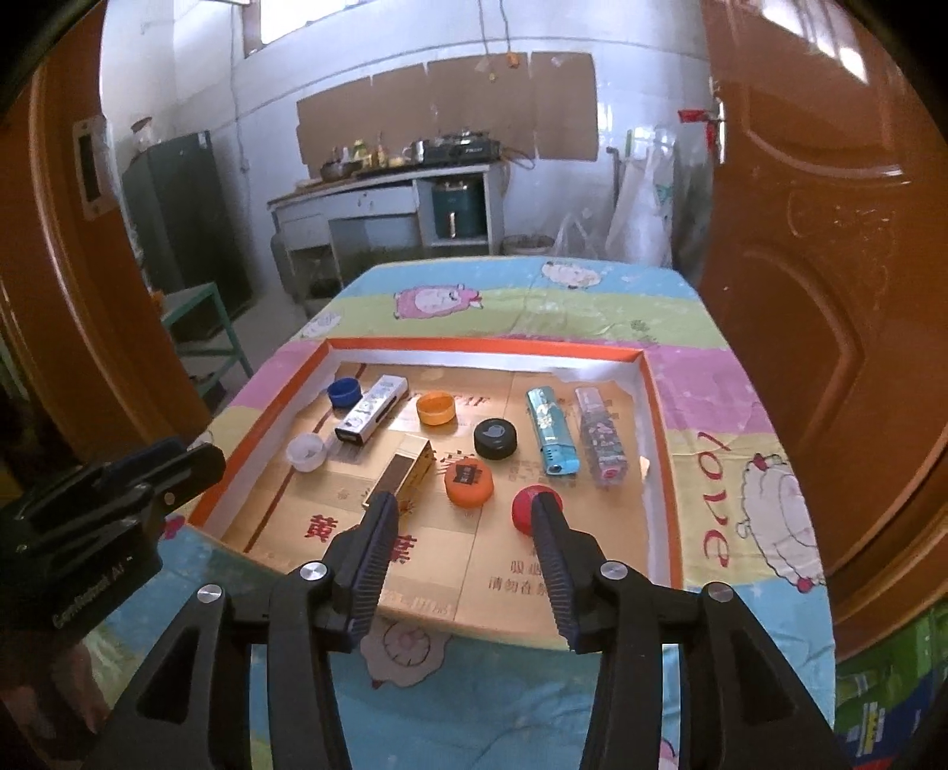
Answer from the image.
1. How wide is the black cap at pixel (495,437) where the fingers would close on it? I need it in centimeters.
2.9 cm.
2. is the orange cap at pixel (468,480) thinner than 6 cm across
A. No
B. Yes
B. Yes
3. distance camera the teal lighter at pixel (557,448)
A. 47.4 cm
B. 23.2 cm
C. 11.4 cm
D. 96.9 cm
B. 23.2 cm
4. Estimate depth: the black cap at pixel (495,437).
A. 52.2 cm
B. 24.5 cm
B. 24.5 cm
